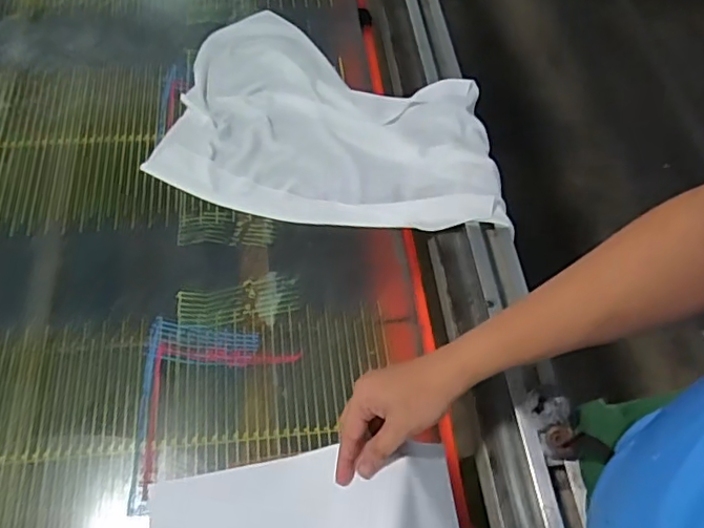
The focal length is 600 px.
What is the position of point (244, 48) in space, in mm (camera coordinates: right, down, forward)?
(-154, -309, 840)

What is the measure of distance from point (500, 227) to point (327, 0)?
1.631 feet

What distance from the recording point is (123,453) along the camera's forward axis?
1.911 feet

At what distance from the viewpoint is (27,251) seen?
0.694 metres

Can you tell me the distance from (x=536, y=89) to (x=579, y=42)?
0.205m

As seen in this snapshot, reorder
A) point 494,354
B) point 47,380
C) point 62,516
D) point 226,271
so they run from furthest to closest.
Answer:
point 226,271 → point 47,380 → point 62,516 → point 494,354

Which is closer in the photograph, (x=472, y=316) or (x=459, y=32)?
(x=472, y=316)

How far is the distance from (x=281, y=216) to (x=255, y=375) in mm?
195

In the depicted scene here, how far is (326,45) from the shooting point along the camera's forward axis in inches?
34.69

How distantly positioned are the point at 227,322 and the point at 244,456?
5.66 inches

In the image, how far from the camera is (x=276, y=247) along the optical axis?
0.712 meters

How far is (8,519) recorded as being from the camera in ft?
1.817

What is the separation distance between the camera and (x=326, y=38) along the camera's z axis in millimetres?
904

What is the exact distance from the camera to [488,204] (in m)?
0.705

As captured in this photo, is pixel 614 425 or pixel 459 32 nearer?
pixel 614 425

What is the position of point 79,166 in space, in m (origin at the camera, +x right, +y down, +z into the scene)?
(-0.344, -0.124, 0.745)

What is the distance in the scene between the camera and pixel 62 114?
78.7 centimetres

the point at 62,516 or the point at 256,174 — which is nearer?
the point at 62,516

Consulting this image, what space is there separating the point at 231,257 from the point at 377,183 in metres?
0.202

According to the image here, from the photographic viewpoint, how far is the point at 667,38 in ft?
5.862

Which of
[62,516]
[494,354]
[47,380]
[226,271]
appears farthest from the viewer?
[226,271]

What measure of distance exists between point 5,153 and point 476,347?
63.1 cm

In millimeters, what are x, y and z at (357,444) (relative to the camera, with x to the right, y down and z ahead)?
(5, 164, 557)
